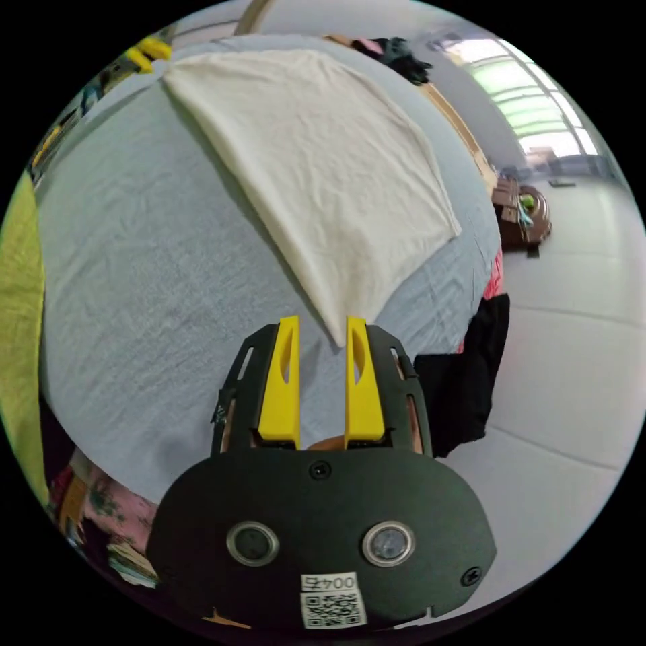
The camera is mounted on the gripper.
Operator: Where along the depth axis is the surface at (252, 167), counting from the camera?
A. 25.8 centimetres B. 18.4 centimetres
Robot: B. 18.4 centimetres
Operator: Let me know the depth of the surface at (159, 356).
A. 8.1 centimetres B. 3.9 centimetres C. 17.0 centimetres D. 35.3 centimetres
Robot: C. 17.0 centimetres
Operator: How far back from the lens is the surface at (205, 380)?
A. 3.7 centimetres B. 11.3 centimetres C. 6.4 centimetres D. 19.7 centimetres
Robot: D. 19.7 centimetres
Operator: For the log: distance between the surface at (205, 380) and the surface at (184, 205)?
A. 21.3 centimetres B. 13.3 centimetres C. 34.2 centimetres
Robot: A. 21.3 centimetres
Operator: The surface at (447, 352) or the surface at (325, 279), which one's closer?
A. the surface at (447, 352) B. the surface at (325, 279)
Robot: B. the surface at (325, 279)
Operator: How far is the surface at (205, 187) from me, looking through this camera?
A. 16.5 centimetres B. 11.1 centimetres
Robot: A. 16.5 centimetres
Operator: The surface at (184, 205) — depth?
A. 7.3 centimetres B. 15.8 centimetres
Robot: B. 15.8 centimetres
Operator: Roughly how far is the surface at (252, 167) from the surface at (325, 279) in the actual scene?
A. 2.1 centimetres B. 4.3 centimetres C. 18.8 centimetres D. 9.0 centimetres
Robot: C. 18.8 centimetres
